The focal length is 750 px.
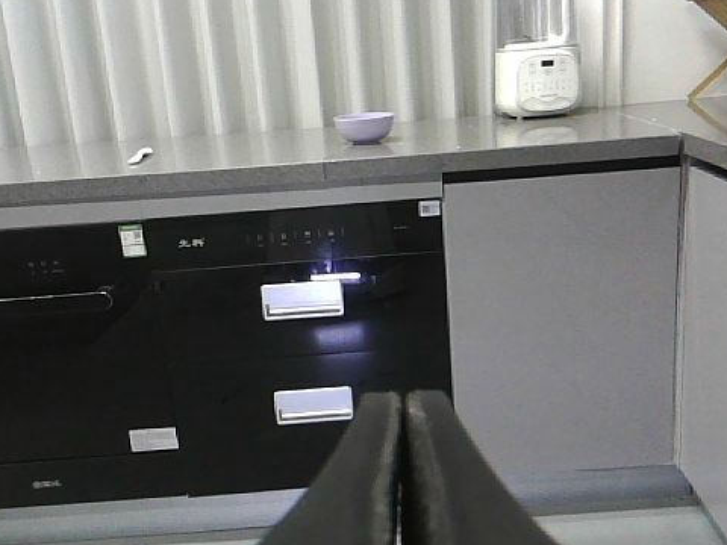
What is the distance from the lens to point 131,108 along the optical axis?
2.064 metres

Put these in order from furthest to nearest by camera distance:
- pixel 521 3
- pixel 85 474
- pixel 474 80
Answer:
pixel 474 80, pixel 521 3, pixel 85 474

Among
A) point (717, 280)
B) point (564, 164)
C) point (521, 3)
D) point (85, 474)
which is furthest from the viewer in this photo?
point (521, 3)

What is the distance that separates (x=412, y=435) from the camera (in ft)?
0.328

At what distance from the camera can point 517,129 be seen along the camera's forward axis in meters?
1.627

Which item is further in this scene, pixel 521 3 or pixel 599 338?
pixel 521 3

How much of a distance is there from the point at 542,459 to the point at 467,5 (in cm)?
116.4

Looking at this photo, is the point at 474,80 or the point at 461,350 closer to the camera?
the point at 461,350

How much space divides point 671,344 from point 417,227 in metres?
0.579

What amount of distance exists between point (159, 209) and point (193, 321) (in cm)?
23.7

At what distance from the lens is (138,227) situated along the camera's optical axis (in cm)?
148.6

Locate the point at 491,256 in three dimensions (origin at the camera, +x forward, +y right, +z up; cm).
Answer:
(147.3, 25.3, 3.1)

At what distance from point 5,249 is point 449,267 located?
0.863 m

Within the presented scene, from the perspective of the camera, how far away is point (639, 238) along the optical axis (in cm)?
144.8

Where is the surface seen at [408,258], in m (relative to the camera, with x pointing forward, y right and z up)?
(1.487, 0.089, 0.028)

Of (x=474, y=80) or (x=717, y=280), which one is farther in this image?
(x=474, y=80)

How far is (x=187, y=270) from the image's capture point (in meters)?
1.511

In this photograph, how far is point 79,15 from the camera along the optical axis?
6.641 ft

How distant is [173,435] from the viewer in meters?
1.626

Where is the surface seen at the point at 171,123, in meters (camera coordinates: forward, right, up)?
(2.048, -0.512, 0.401)

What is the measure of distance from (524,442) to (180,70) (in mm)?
1297

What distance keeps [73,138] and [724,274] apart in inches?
66.73

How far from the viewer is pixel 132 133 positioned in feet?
6.827
